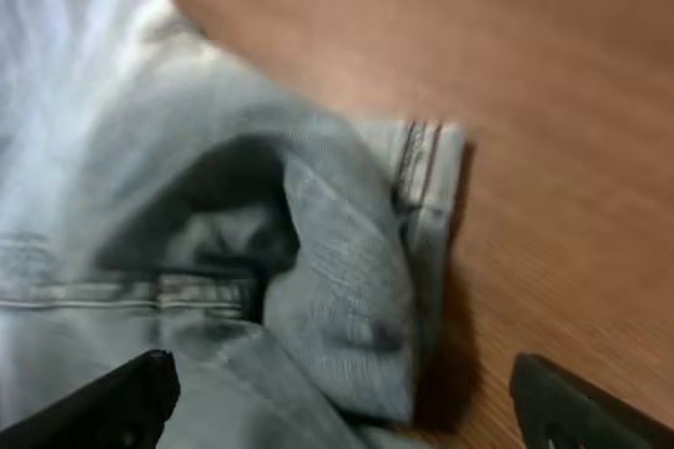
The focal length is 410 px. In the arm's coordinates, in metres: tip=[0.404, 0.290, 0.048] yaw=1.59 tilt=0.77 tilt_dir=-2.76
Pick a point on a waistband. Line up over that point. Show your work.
Waistband: at (361, 313)
Where the gripper would land: (387, 362)
Gap right in the image ≈ -0.007 m
Gap up in the image ≈ 0.016 m
Image right, in the arm's axes = (cos(yaw), sin(yaw)) = (cos(1.59), sin(1.59)) = (-0.019, 1.000)
Image up, in the arm's axes = (-sin(yaw), cos(yaw)) = (-1.000, -0.019)
Move = gap right × image right + gap up × image up = -0.007 × (-0.019, 1.000) + 0.016 × (-1.000, -0.019) = (-0.016, -0.007) m
New position = tip + move = (0.404, 0.290) + (-0.016, -0.007) = (0.388, 0.283) m
Length of the move = √((-0.016)² + (-0.007)²) = 0.017 m
Lined up to begin with (within 0.02 m)? 0.017 < 0.02, so yes
